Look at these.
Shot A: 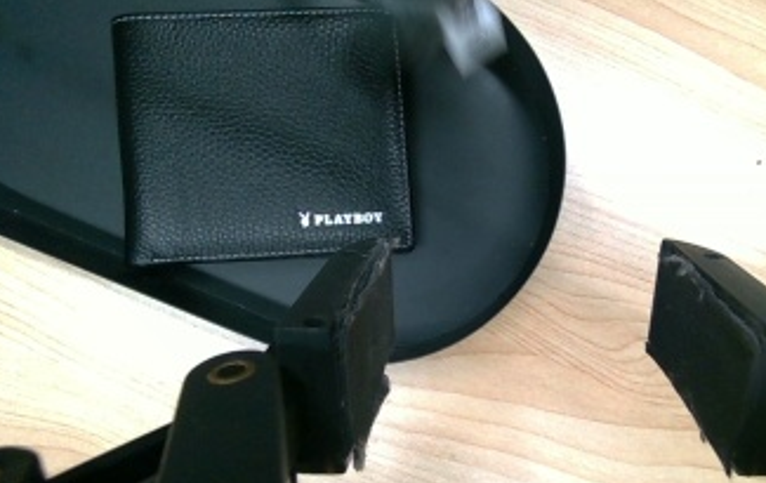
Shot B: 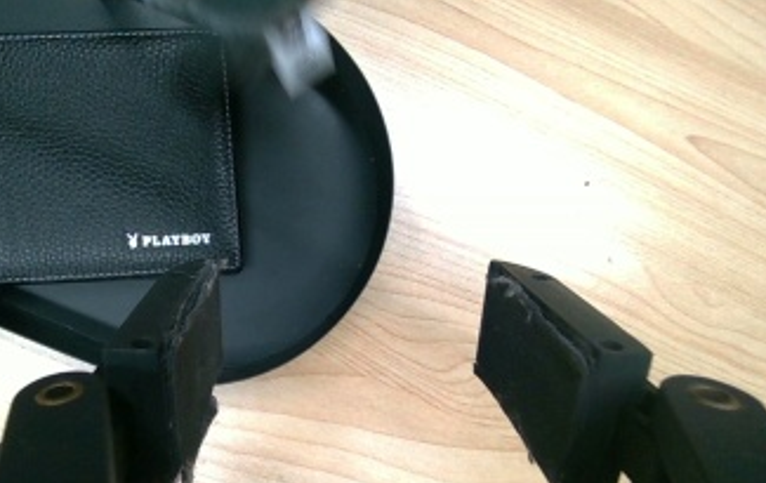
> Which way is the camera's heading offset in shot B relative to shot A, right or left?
right
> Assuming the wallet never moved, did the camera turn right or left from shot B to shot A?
left
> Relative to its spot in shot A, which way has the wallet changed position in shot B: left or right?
left
